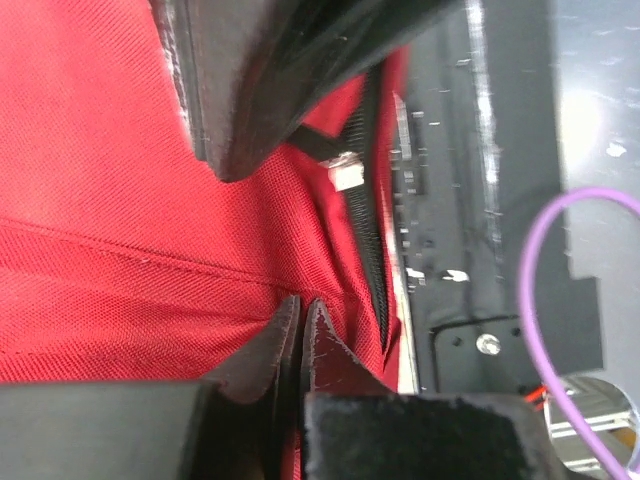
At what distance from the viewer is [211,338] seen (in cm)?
16.5

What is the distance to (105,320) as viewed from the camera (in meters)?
0.155

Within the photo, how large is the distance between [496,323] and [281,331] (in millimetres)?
200

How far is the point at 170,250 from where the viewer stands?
16.1cm

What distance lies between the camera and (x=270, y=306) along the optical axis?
171 millimetres

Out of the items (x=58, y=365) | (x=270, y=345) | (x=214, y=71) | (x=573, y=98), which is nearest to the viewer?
(x=214, y=71)

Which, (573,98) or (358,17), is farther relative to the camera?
(573,98)

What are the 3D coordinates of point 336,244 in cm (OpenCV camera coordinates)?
(0.4, 0.1, 17.0)

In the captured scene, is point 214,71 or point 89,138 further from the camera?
point 89,138

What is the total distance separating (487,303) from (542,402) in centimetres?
8.1

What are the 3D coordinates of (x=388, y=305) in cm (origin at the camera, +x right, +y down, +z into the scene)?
(2.7, 2.7, 17.1)

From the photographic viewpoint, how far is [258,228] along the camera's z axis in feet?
0.548

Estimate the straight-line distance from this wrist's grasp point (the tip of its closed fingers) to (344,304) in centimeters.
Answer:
2.8

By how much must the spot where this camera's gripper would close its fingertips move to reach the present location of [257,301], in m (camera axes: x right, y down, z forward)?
(-0.022, 0.001, 0.021)

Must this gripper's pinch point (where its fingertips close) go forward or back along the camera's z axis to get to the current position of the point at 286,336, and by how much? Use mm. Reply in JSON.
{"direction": "back", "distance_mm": 46}

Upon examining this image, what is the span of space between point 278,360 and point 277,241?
8.6 centimetres

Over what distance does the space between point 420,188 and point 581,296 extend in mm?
132

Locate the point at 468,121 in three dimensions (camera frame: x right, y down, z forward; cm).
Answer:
(9.0, -7.7, 24.6)

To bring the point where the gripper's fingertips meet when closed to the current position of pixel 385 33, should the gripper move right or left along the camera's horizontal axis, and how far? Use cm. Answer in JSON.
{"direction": "right", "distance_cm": 2.0}

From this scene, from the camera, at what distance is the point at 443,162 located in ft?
0.820

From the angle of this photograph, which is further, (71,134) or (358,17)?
(71,134)

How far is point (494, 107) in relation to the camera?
0.245 metres

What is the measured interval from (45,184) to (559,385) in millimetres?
313

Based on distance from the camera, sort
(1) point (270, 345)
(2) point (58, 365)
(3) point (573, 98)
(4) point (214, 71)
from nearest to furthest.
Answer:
1. (4) point (214, 71)
2. (1) point (270, 345)
3. (2) point (58, 365)
4. (3) point (573, 98)

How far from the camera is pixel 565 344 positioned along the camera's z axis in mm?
263

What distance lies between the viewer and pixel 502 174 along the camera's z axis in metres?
0.250

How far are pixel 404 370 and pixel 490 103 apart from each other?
0.184m
